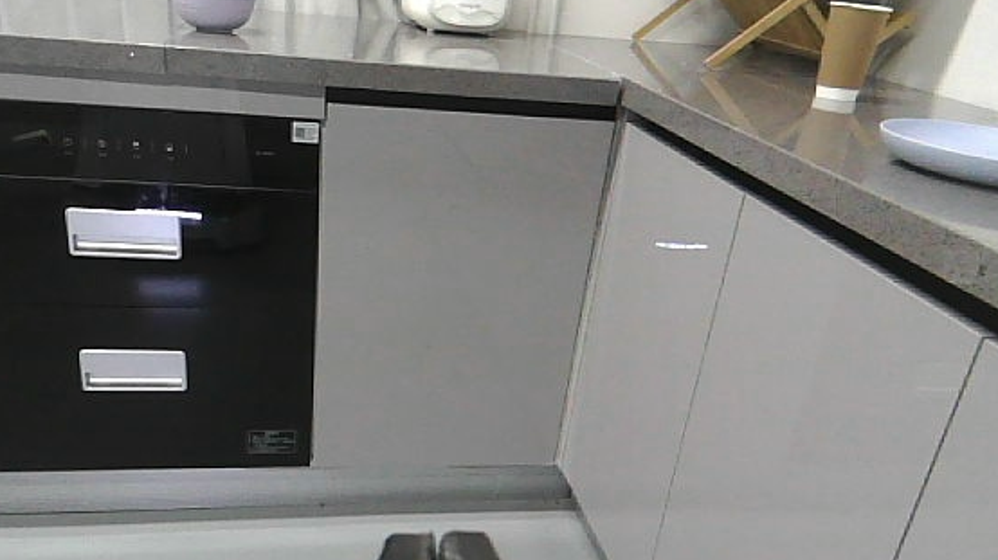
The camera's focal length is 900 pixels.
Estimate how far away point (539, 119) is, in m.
1.413
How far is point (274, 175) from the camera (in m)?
1.395
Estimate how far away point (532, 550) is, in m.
1.665
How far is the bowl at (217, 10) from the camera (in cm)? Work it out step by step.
True size ≈ 11.7 cm
Endpoints: (173, 5), (250, 14)
Size in pixels = √((250 - 173)² + (14 - 5)²) = 78 px
Depth = focal length · true size / size in pixels = 900 · 11.7 / 78 = 135.0 cm
